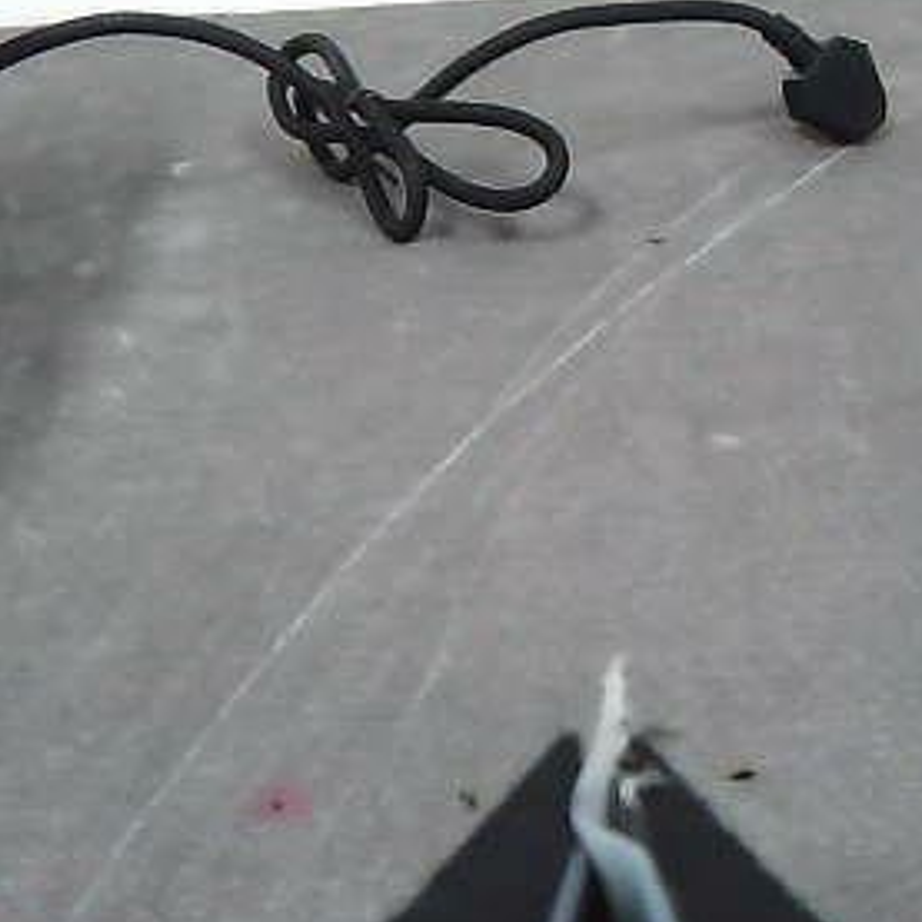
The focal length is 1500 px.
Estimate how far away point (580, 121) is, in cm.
57.5
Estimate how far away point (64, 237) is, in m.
0.506
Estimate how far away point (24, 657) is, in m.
0.323
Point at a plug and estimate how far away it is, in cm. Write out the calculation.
Position in the image: (833, 94)
Endpoints: (783, 89), (883, 89)
Size in the image = 883 - 783 = 100 px
True size: about 3.6 cm
Depth = focal length * true size / size in the image = 1500 * 3.6 / 100 = 54.0 cm
